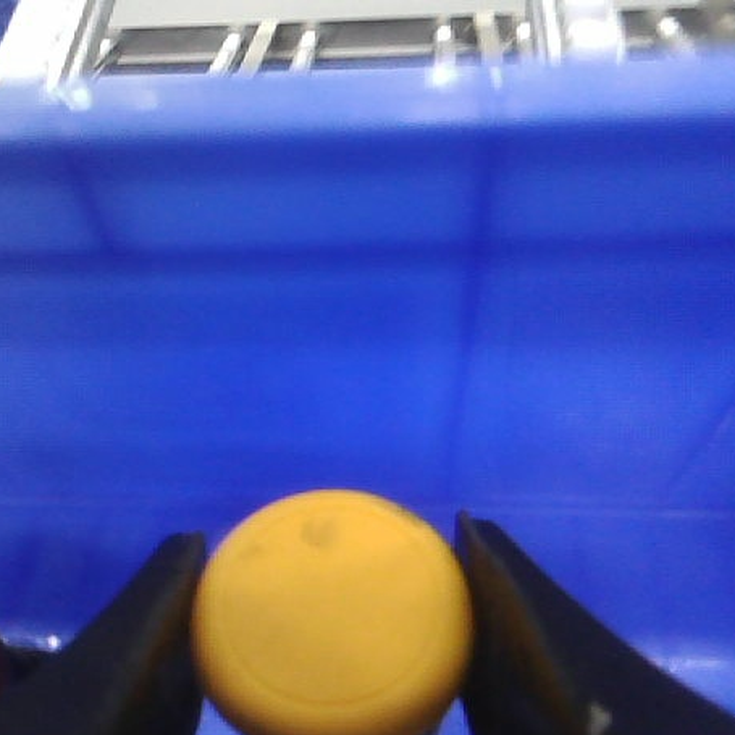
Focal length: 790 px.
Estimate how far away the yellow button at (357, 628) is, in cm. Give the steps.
True size ~ 3.5 cm
Edges: (193, 628), (470, 628)
Apparent size = 470 - 193 = 277 px
Distance = focal length * true size / apparent size = 790 * 3.5 / 277 = 10.0 cm
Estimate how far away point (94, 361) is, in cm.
19.5
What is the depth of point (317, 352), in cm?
18.7
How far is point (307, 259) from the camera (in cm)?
15.9
